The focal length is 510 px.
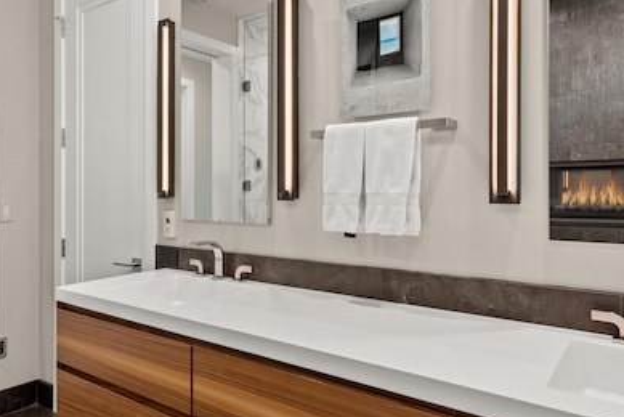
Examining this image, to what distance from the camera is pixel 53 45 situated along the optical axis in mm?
2693

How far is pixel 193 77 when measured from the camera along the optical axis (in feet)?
6.88

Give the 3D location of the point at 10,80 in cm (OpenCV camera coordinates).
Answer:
(-170, -72, 266)

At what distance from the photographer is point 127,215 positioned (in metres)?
2.37

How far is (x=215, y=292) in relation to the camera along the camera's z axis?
1856 millimetres

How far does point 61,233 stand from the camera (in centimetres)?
266

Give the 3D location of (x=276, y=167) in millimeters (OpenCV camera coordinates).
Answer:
(-137, -152, 1875)

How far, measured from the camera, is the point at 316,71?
5.90 feet

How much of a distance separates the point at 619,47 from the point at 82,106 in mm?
2330

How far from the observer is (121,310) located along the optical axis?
1.52 m

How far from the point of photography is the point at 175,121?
2170 mm

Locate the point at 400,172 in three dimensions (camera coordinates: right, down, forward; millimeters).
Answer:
(256, -109, 1564)

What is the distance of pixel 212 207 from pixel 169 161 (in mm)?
317

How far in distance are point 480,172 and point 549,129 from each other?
0.20 meters

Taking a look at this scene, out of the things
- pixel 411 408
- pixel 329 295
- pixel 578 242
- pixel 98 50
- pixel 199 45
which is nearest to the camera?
pixel 411 408

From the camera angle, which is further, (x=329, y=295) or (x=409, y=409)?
(x=329, y=295)

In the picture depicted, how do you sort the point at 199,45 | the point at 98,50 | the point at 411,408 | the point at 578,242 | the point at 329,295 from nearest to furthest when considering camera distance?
the point at 411,408 < the point at 578,242 < the point at 329,295 < the point at 199,45 < the point at 98,50

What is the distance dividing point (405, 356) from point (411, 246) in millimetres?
572

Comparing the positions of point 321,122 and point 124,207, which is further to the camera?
point 124,207

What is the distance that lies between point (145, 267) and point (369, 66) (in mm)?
1342

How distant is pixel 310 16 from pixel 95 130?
4.40ft

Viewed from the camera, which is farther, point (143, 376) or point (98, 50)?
point (98, 50)

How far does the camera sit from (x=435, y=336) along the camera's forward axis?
1320 mm
